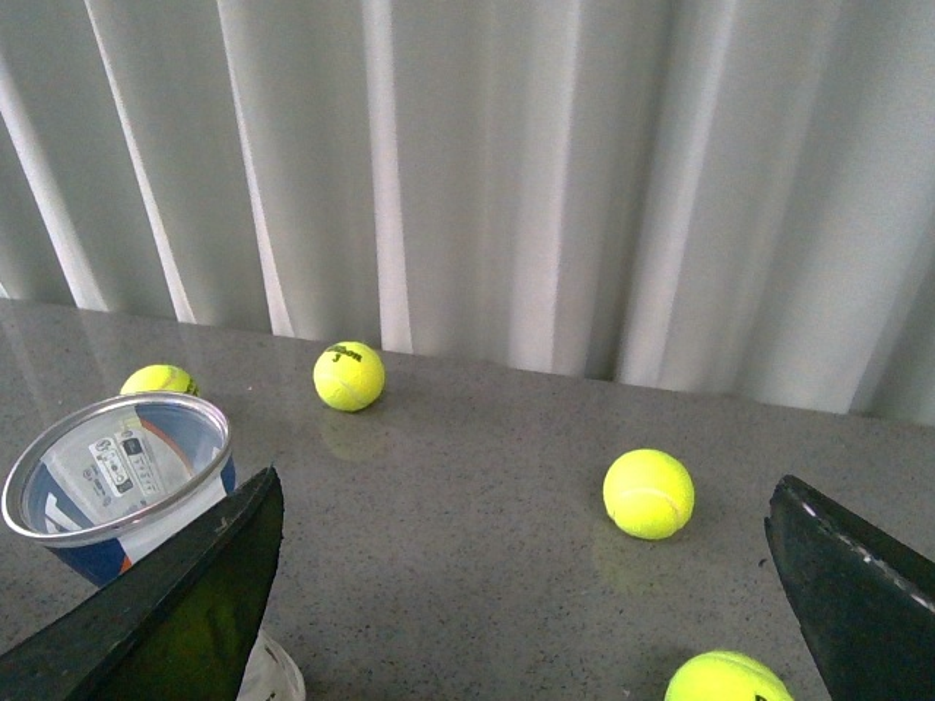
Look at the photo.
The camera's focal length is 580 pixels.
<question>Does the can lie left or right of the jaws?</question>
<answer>left</answer>
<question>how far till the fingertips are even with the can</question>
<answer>~0.109m</answer>
